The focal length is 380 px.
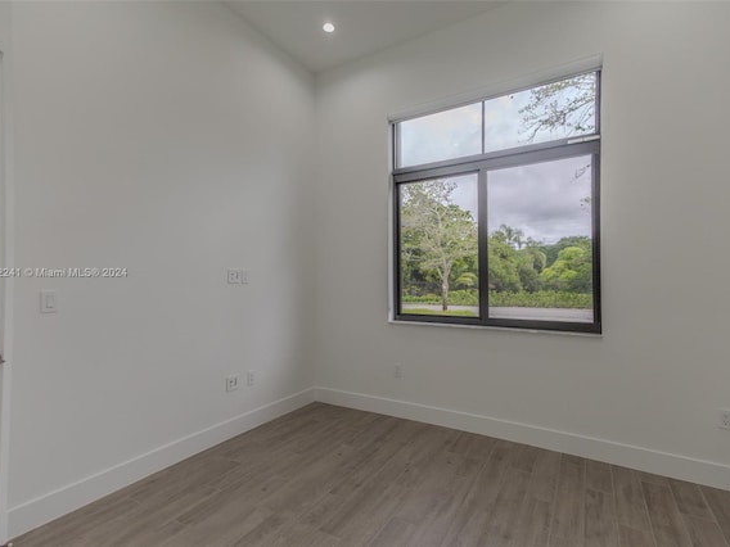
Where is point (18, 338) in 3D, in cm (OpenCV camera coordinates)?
(-164, 31, 182)

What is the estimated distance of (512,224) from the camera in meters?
2.92

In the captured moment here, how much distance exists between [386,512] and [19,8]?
3.08 metres

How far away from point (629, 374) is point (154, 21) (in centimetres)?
379

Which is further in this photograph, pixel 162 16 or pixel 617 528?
pixel 162 16

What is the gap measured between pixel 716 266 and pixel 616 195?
2.24 feet

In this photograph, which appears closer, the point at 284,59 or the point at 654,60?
the point at 654,60

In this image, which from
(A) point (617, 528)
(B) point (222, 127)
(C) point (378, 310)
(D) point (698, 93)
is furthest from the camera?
(C) point (378, 310)

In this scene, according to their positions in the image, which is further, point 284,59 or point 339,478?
point 284,59

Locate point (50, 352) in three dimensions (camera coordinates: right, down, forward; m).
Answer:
(-1.58, 0.40, 1.94)

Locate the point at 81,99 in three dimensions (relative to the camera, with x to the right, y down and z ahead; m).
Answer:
(-1.53, -0.94, 2.07)

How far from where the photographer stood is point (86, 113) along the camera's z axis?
210 centimetres

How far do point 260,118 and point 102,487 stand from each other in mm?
2773

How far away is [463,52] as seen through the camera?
3026 millimetres

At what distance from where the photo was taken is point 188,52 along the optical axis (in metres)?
2.63

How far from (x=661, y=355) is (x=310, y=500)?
228cm

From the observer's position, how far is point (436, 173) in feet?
10.7

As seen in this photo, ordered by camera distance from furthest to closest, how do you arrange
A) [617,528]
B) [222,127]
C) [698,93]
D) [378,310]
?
[378,310] > [222,127] > [698,93] > [617,528]

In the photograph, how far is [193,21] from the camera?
105 inches

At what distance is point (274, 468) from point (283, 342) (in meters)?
1.18

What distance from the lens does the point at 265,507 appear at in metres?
2.01

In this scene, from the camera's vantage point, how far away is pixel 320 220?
378 cm

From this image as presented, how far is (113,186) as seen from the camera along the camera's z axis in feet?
7.25
